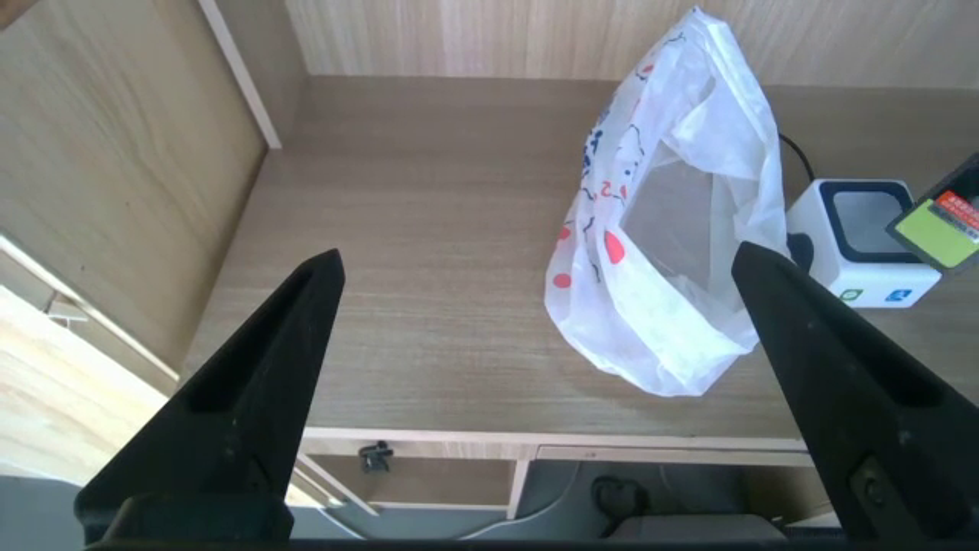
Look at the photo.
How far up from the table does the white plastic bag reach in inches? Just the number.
5.7
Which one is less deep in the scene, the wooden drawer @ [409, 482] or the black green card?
black green card
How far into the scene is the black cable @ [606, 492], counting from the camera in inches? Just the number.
40.2
